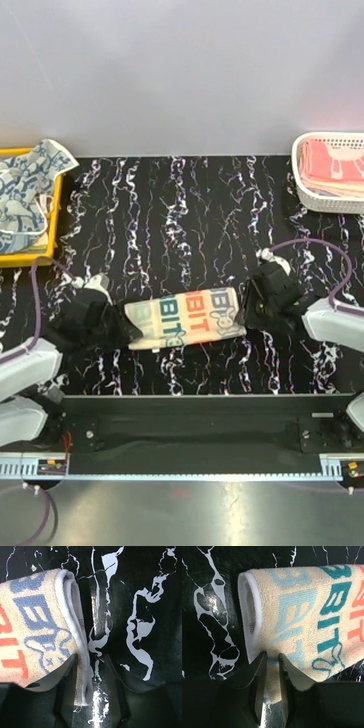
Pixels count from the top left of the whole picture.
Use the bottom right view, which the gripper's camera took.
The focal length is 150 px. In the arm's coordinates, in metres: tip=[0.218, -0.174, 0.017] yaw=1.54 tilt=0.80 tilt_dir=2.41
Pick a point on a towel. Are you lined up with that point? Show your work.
Towel: at (311, 614)
Spot straight below the gripper: (271, 657)
Offset right in the picture ≈ 0.040 m
Offset up in the picture ≈ 0.042 m
Picture right, in the arm's axes = (cos(yaw), sin(yaw)) = (cos(1.54), sin(1.54)) = (0.031, 1.000)
Picture up, in the arm's axes = (-sin(yaw), cos(yaw)) = (-1.000, 0.031)
Move = offset right · picture right + offset up · picture up = 0.040 · (0.031, 1.000) + 0.042 · (-1.000, 0.031) = (-0.041, 0.041) m
New position = tip + move = (0.218, -0.174) + (-0.041, 0.041) = (0.177, -0.133) m
Length of the move = √((-0.041)² + 0.041²) = 0.058 m
Lined up (within 0.02 m)? 0.058 ≥ 0.02, so no
